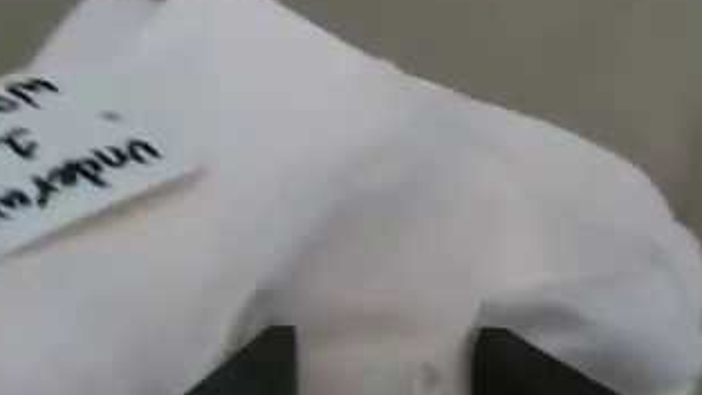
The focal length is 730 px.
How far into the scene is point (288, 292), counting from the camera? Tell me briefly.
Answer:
The distance from the camera to point (288, 292) is 4.2 inches.
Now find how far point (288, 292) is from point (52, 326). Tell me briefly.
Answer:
Going straight from point (52, 326) to point (288, 292) covers 1.3 inches.
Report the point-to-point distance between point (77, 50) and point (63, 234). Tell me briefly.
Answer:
Point (77, 50) and point (63, 234) are 2.0 inches apart.
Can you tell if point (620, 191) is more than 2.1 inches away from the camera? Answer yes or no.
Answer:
Yes.
